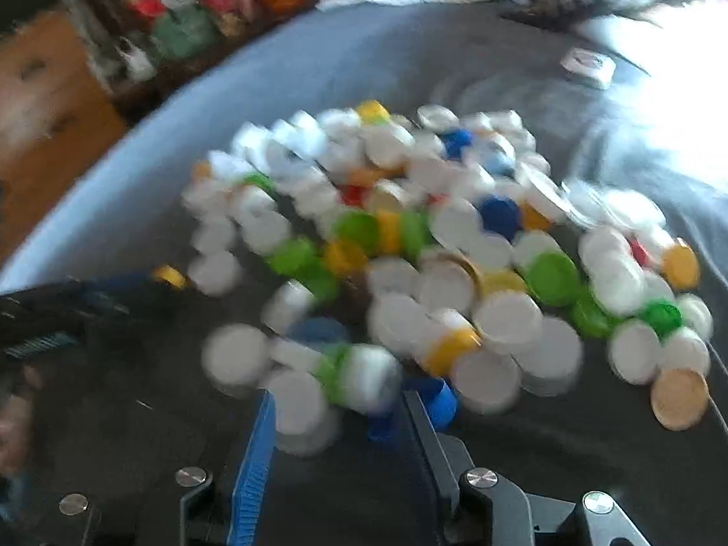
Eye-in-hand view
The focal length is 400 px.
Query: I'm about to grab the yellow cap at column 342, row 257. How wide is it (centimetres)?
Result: 2.4
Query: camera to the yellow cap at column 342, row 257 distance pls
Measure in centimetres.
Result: 22.6
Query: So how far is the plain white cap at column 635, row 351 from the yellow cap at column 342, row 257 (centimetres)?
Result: 16.9
